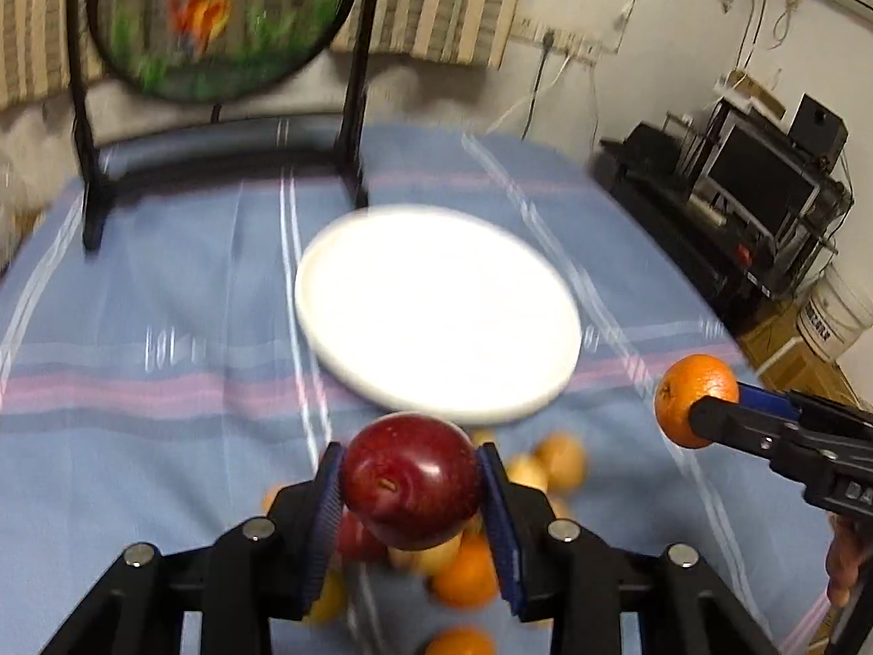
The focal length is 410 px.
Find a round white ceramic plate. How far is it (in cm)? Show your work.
Location: (429, 311)
Endpoints: (295, 284), (580, 341)
Span in pixels = sqrt((580 - 295)^2 + (341 - 284)^2) = 291 px
Real span: about 25.3 cm
Depth = focal length * real span / span in pixels = 410 * 25.3 / 291 = 35.6 cm
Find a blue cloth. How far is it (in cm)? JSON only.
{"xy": [133, 392], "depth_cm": 26.6}
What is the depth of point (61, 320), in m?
0.289
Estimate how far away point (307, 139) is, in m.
0.578
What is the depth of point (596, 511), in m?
0.270
